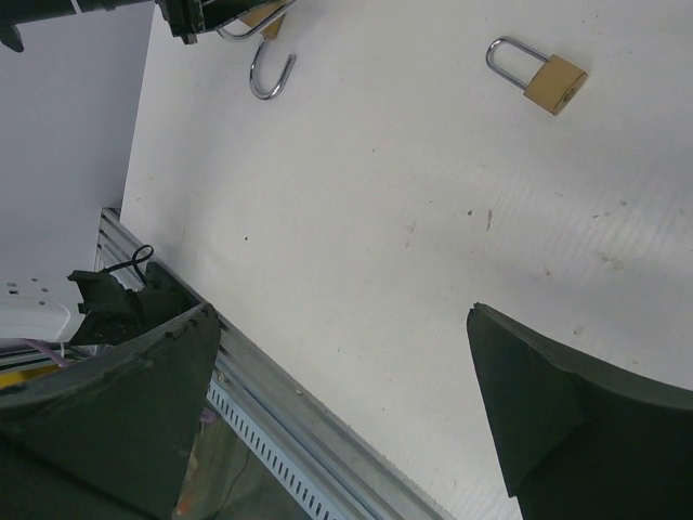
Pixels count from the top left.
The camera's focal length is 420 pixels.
> Estimate the distance between the camera and point (614, 288).
26.6 cm
> please estimate depth for point (231, 354)
53.5 cm
> Point (413, 301) — depth?
36.0 cm
> Which is farther out, point (511, 467) or point (650, 24)?
Point (650, 24)
